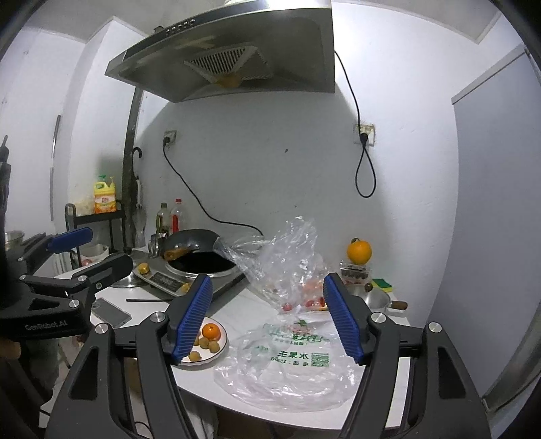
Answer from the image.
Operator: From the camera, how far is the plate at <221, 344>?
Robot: 40.4 centimetres.
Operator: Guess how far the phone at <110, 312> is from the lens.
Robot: 42.1 centimetres.
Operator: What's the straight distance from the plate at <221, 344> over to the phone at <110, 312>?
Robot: 34.3 centimetres.
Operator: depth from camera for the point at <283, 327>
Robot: 49.5 centimetres.
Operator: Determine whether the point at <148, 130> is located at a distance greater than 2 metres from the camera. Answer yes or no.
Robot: No.
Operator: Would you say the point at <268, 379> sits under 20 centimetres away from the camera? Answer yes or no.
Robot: No.
